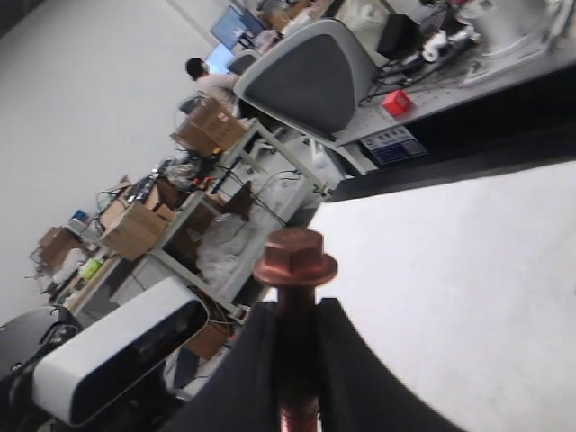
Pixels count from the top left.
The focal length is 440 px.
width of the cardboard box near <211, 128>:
33 centimeters
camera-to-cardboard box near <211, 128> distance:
291 centimeters
